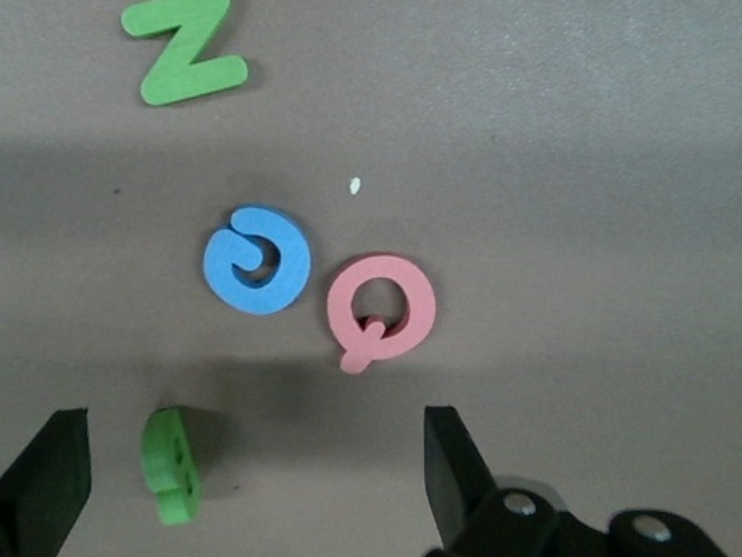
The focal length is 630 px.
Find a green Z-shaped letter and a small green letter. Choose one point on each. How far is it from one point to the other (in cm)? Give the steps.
Green Z-shaped letter: pixel (184, 44), depth: about 17.8 cm
Small green letter: pixel (170, 460), depth: about 17.7 cm
Offset in the image plane: about 11.9 cm
Depth offset = 17.8 - 17.7 = 0.1 cm
Distance = sqrt(offset in the image plane^2 + depth offset^2) = sqrt(11.9^2 + 0.1^2) = 11.9 cm
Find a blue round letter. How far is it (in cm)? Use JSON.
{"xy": [257, 260], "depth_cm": 18.6}
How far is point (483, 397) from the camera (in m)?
0.20
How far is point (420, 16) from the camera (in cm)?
18.5
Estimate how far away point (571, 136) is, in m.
0.19
